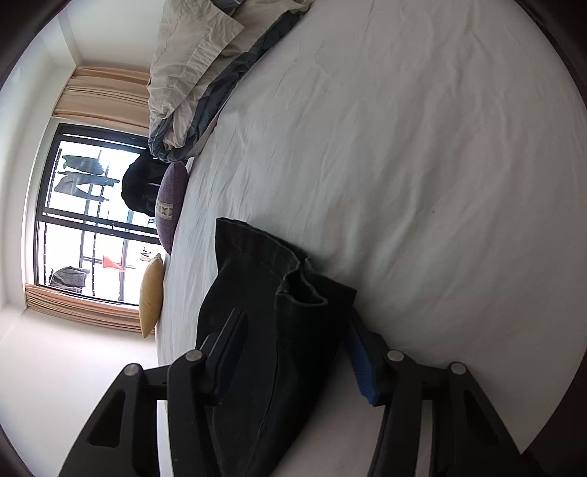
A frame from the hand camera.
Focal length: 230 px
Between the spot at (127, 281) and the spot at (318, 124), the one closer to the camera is the spot at (318, 124).
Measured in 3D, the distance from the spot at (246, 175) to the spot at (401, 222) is 24 centimetres.
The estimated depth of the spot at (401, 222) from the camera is 11 centimetres.
